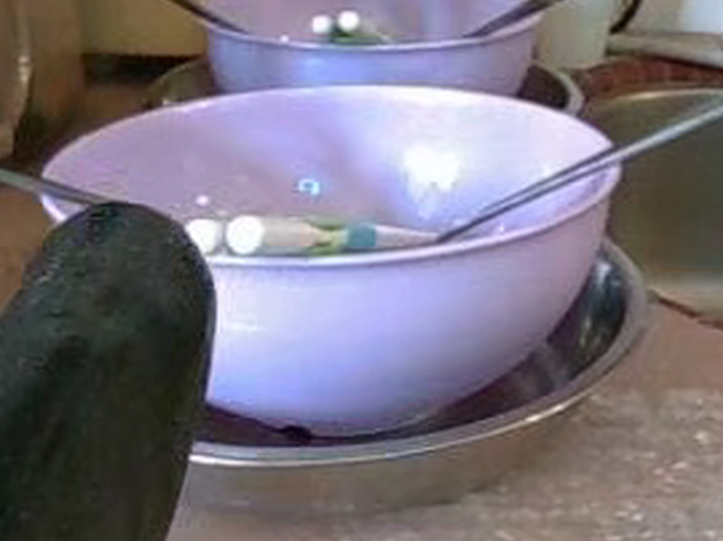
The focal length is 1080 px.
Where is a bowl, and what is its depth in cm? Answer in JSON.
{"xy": [427, 12], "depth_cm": 50.9}
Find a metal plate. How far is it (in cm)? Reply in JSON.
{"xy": [247, 467], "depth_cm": 22.4}
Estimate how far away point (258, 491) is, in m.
0.240
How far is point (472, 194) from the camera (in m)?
0.331
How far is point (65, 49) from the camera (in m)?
0.474
